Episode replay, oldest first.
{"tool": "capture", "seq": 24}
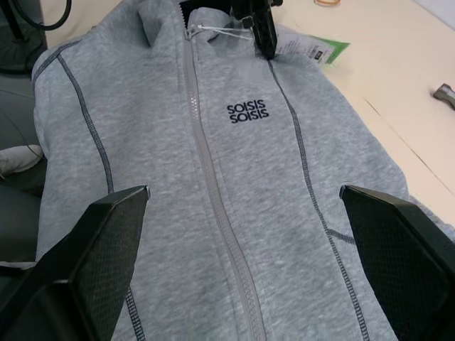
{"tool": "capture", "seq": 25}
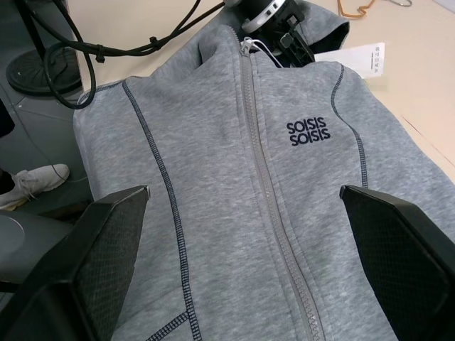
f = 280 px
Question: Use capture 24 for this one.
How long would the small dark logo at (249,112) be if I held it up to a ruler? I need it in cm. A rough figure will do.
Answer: 4

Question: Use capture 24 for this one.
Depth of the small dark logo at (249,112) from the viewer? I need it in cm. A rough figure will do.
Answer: 29

